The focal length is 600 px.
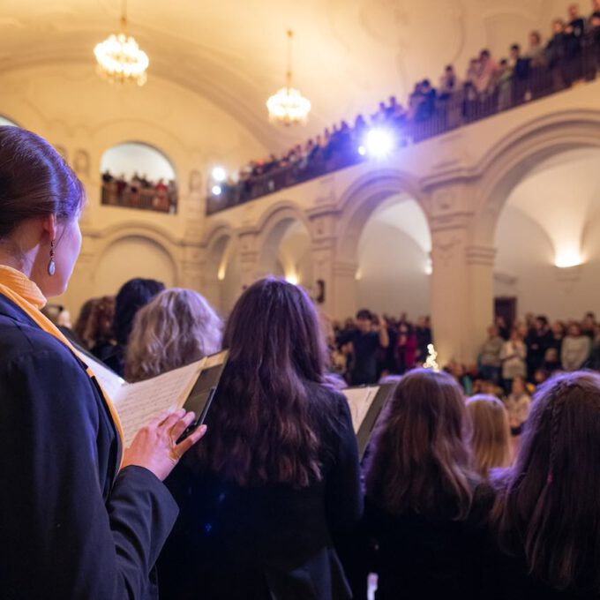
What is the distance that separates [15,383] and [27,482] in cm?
14

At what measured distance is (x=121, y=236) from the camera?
61.6ft

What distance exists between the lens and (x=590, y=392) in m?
1.67

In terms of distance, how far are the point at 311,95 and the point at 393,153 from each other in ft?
19.2

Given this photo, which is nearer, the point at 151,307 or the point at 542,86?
the point at 151,307

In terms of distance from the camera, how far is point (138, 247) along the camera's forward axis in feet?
63.6

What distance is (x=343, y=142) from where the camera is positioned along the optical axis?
13570 mm

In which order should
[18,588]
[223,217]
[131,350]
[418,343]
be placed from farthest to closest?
[223,217] → [418,343] → [131,350] → [18,588]

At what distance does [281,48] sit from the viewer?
1588 centimetres

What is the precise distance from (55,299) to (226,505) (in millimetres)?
16252

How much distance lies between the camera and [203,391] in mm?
1426

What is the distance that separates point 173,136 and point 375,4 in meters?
8.97

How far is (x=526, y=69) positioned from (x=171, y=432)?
1017 cm

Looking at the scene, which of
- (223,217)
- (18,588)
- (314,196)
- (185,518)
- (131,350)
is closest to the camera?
(18,588)

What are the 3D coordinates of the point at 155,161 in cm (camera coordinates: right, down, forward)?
(-507, -488, 2091)

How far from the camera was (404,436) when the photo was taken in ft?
7.22

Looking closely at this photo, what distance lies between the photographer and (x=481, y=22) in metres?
12.5

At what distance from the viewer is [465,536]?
2.11 meters

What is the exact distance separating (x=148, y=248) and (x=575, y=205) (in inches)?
503

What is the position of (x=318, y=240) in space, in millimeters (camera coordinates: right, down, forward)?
(425, -1398, 13969)

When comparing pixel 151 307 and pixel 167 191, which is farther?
pixel 167 191

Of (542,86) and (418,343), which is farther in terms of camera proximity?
(418,343)

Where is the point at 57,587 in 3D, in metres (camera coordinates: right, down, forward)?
(-0.33, 0.40, 0.82)
